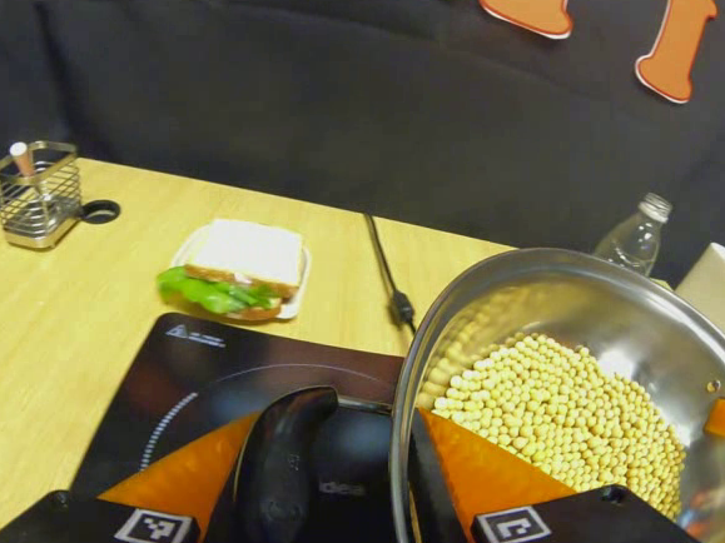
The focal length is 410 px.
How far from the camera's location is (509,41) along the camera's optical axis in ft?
1.574

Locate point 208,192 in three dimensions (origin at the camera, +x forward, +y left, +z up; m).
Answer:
(0.547, 0.226, 0.131)

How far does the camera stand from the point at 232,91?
0.525 metres

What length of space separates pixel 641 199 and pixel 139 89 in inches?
38.91

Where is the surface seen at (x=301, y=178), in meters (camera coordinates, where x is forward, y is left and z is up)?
(0.629, 0.099, 0.172)

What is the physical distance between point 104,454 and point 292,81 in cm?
56.3

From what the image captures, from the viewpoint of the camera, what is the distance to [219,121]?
55.6 centimetres

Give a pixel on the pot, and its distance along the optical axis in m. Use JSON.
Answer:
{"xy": [592, 383], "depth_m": 0.221}

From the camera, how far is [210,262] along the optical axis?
36.0cm

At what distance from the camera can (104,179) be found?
0.498 m

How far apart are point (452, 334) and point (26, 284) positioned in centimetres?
39.5

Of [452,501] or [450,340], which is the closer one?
[452,501]

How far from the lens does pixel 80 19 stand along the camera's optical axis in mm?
413

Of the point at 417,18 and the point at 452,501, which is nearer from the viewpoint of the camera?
the point at 452,501

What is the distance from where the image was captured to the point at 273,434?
4.50 inches

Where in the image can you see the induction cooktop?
(229,383)

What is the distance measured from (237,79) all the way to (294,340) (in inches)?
17.94

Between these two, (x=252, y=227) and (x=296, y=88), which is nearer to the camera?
(x=252, y=227)

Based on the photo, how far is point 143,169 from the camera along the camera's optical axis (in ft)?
1.805
